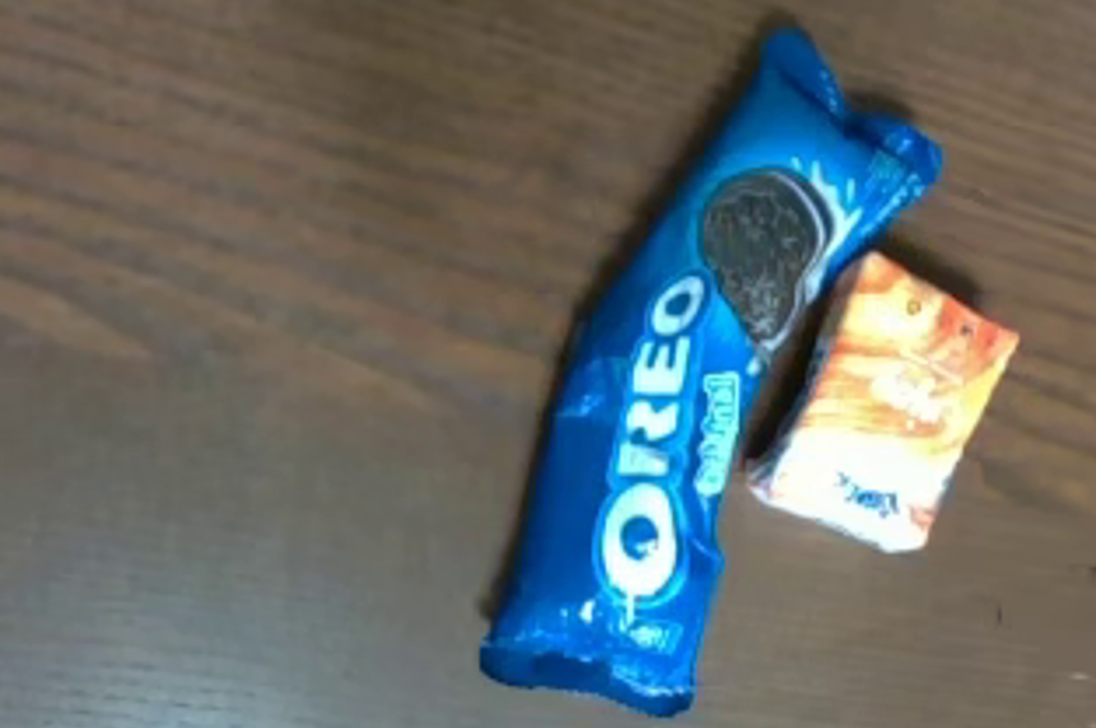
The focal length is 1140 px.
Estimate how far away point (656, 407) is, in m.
0.298
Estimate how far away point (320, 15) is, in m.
0.297
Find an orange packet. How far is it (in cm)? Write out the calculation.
Location: (908, 358)
Opposite edges: (831, 521), (940, 290)
Apparent size = sqrt((940 - 831)^2 + (521 - 290)^2) = 255 px
Real size ≈ 7.1 cm
Depth = focal length * real size / apparent size = 1140 * 7.1 / 255 = 31.7 cm
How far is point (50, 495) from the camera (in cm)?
28.9
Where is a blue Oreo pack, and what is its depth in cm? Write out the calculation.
Location: (810, 176)
Opposite edges: (555, 688), (835, 88)
Apparent size = sqrt((835 - 555)^2 + (688 - 88)^2) = 662 px
Real size ≈ 18.6 cm
Depth = focal length * real size / apparent size = 1140 * 18.6 / 662 = 32.0 cm
